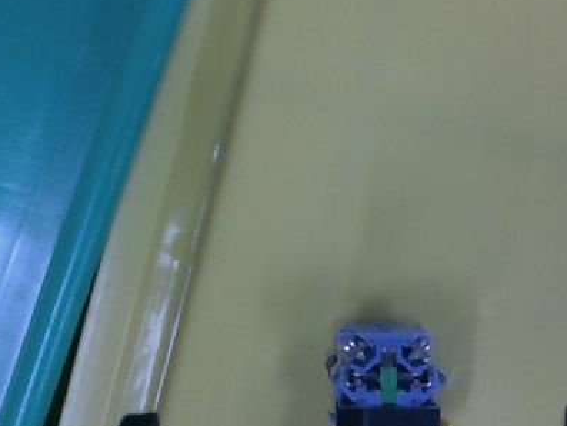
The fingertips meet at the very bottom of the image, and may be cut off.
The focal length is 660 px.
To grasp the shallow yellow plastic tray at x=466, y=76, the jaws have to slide right.
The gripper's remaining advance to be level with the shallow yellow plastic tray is 99 mm.
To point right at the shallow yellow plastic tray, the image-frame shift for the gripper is up.
